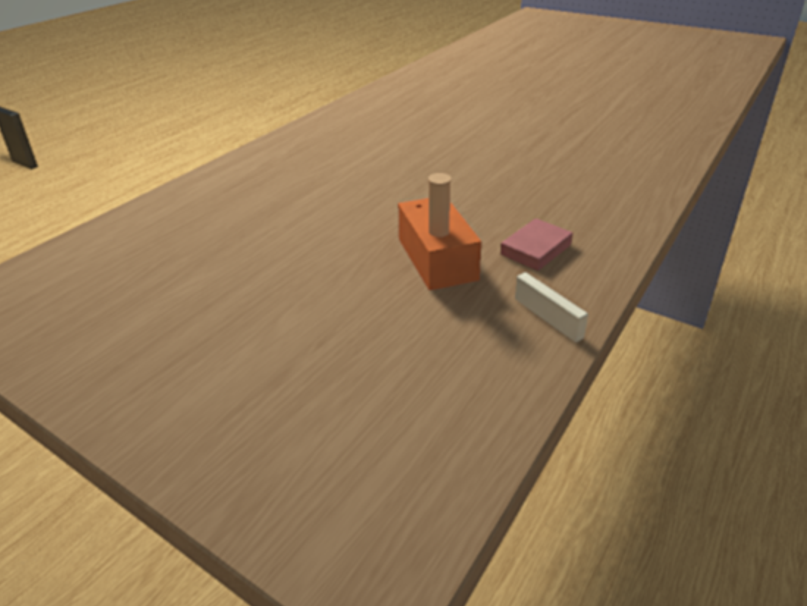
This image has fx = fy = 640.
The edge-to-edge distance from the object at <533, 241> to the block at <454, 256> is 36 millimetres.
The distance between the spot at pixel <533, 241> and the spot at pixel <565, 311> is 120 millimetres.
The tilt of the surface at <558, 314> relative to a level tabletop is 89°.
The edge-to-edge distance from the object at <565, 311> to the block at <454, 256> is 41 millimetres.
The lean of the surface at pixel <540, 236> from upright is 90°.
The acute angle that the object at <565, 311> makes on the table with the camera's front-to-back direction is 34°.
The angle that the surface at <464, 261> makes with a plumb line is 0°.
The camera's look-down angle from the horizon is 38°.
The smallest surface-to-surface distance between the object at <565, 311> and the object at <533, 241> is 42 millimetres.
